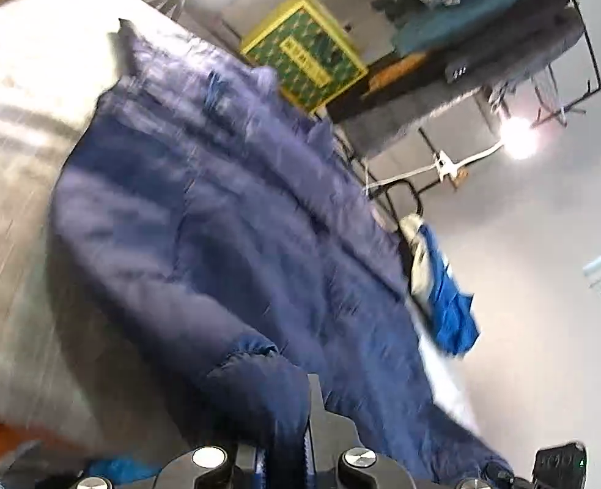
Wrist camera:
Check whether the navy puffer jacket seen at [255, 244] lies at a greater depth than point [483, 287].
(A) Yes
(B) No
(B)

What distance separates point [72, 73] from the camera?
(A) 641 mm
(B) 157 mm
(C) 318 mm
(C)

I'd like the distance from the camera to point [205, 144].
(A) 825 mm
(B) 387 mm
(B)

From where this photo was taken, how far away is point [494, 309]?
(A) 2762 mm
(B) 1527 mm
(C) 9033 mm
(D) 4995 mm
(B)

